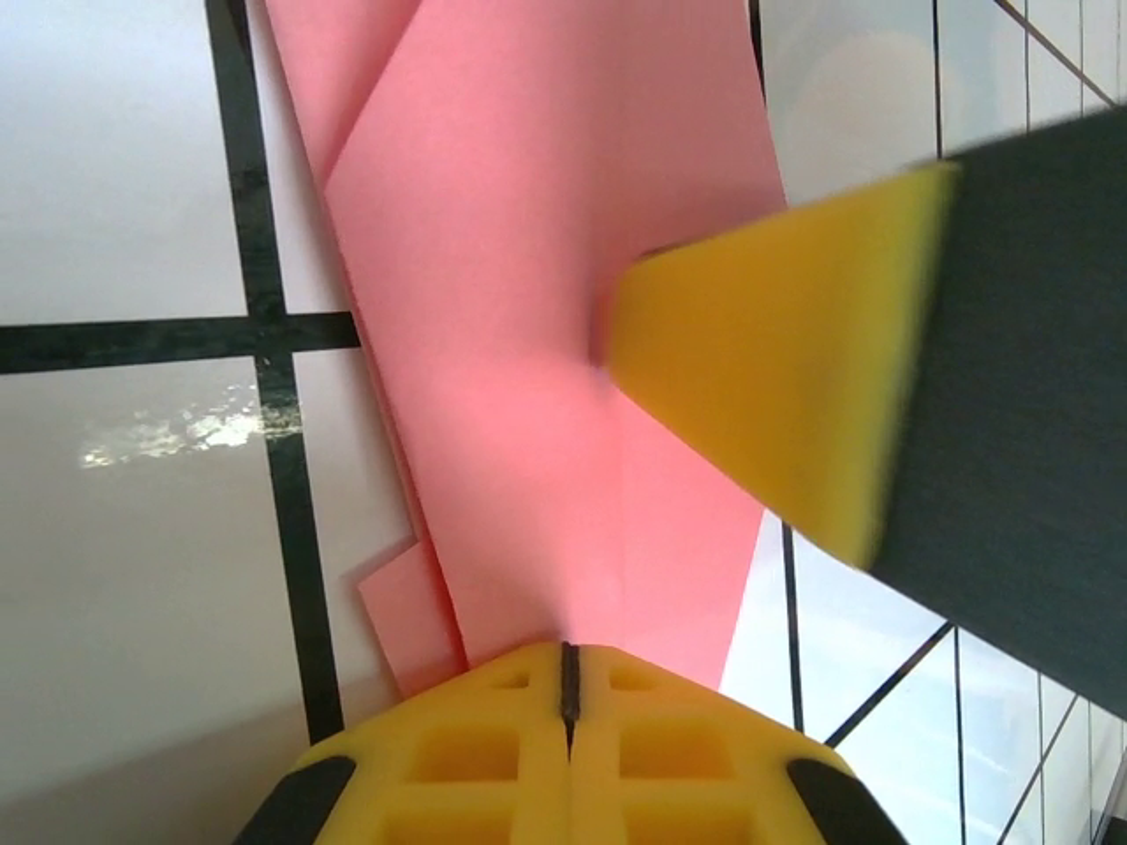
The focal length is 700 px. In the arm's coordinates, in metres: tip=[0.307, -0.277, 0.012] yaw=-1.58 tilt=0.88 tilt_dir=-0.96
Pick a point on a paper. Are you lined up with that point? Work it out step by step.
Paper: pixel (506, 154)
Going straight down, the gripper lands at: (547, 672)
Offset right in the picture ≈ -0.011 m
Offset up in the picture ≈ 0.068 m
Picture right, in the arm's axes = (cos(yaw), sin(yaw)) = (cos(-1.58), sin(-1.58)) = (-0.009, -1.000)
Picture up, in the arm's axes = (-sin(yaw), cos(yaw)) = (1.000, -0.009)
Move = offset right × picture right + offset up × picture up = -0.011 × (-0.009, -1.000) + 0.068 × (1.000, -0.009) = (0.068, 0.010) m
Goal = tip + move = (0.307, -0.277) + (0.068, 0.010) = (0.375, -0.267) m
Length of the move = √(0.068² + 0.010²) = 0.069 m
Lined up (within 0.02 m)? 0.069 ≥ 0.02, so no
